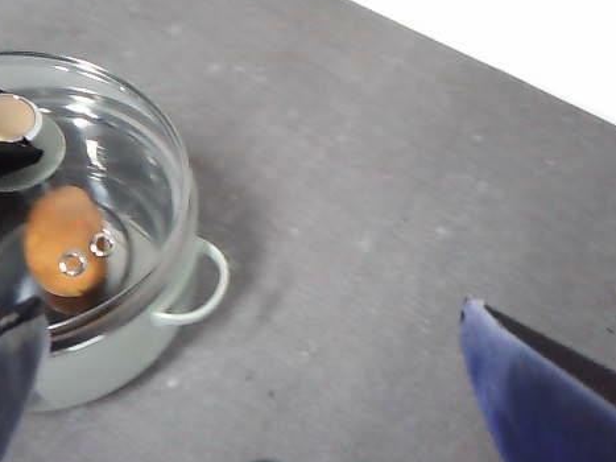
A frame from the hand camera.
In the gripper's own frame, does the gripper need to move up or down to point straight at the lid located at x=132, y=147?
down

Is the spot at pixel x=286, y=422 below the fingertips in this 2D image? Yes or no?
yes

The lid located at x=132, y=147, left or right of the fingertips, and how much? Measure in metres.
left 0.103m

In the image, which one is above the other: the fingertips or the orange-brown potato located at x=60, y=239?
the orange-brown potato located at x=60, y=239

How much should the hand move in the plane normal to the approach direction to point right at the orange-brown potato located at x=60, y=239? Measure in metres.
left 0.149m, then down 0.123m

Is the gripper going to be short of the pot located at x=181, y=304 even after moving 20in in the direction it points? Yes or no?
no

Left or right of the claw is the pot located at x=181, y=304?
left

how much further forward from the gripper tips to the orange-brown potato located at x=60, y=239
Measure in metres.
around 0.298m

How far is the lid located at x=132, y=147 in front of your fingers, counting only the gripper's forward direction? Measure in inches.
around 14.4in

